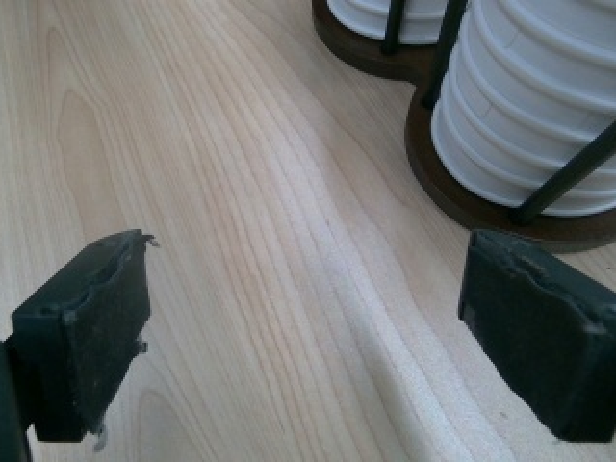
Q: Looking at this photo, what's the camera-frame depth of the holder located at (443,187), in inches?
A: Around 7.0 inches
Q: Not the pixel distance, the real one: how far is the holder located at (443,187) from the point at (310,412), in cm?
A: Around 10.3 centimetres
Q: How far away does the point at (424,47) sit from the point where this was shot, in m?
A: Around 0.208 metres
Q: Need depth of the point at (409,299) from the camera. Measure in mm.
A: Around 169 millimetres
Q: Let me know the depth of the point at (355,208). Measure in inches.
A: Around 7.3 inches
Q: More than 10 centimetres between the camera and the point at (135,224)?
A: Yes
